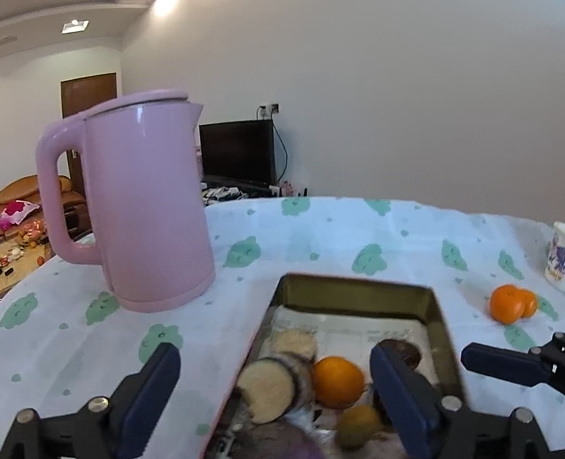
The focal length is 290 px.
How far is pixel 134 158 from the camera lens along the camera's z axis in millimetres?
237

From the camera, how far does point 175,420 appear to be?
0.156 m

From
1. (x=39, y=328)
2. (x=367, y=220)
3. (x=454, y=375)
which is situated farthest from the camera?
(x=367, y=220)

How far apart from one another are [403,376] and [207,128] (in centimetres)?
225.7

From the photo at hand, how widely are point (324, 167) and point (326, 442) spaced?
1.636 m

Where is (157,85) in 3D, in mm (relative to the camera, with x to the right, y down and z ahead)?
(-1372, -1683, 2692)

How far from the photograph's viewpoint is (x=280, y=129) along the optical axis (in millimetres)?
1823

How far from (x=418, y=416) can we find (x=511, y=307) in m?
0.275

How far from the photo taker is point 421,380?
0.256 ft

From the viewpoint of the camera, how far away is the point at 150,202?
25.4 centimetres

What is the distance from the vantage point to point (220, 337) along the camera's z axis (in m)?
0.242

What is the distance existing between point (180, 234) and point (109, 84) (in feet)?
14.499

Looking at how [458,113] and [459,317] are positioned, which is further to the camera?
[458,113]

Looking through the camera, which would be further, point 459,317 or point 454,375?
point 459,317

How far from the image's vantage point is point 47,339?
210mm

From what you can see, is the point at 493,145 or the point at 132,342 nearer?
the point at 132,342

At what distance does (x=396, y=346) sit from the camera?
196mm

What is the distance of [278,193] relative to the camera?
170.9 centimetres

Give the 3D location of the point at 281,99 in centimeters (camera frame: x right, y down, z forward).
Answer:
(0.1, -86.7, 174.0)

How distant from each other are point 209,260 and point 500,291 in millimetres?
348

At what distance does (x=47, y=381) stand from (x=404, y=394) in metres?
0.284

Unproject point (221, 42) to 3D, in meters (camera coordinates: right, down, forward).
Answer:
(-0.474, -1.556, 1.918)

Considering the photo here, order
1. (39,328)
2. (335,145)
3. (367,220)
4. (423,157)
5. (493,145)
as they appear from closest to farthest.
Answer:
(39,328) → (367,220) → (493,145) → (423,157) → (335,145)
